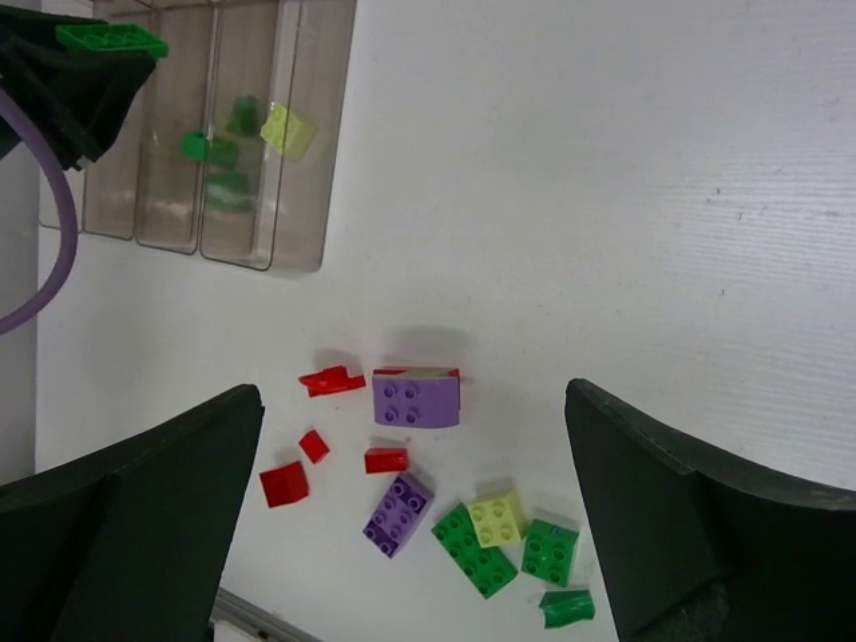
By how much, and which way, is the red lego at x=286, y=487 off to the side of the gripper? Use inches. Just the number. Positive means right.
-4.5
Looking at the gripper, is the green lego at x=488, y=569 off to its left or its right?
right
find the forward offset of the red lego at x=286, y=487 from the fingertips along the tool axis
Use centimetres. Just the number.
9.9
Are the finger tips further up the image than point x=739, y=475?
yes
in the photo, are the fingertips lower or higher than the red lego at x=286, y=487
higher
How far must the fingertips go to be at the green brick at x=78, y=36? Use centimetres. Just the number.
36.6
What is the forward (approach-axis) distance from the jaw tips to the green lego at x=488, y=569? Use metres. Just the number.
0.027
